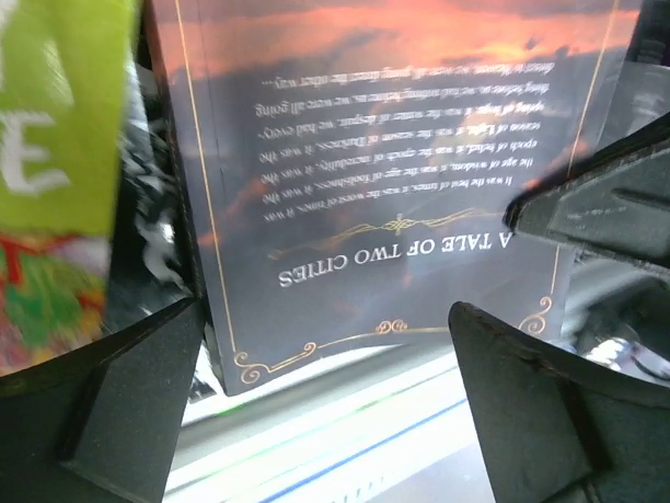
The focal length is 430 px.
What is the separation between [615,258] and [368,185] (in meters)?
0.101

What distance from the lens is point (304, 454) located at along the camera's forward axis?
25.3cm

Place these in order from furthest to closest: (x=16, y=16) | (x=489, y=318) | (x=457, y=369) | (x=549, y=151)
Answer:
(x=457, y=369) > (x=549, y=151) > (x=489, y=318) > (x=16, y=16)

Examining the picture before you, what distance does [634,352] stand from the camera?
1.479 ft

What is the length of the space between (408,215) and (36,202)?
113mm

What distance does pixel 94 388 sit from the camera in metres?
0.080

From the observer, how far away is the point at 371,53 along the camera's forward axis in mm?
126

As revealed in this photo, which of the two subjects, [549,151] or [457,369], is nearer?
[549,151]

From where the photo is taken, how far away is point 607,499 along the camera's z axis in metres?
0.070

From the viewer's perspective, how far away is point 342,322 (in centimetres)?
16.8

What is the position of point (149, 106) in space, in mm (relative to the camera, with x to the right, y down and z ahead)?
(-54, -42, 123)

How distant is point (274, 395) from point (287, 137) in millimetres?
139

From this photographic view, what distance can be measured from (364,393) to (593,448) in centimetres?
19.6

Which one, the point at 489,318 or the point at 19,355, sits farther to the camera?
the point at 489,318

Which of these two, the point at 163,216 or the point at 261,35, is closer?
the point at 261,35

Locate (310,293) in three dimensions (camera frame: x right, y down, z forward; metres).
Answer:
(-0.009, 0.015, 0.157)

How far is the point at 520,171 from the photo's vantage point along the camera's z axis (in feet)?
0.521

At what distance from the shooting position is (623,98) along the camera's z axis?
25.6cm

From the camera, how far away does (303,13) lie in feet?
0.375

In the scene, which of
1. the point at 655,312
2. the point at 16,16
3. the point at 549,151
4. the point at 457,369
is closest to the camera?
the point at 16,16

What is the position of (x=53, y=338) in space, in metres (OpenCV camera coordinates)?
(-0.072, 0.022, 0.107)

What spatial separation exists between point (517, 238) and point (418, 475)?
272 mm

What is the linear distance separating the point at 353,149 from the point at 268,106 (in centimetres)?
3.1
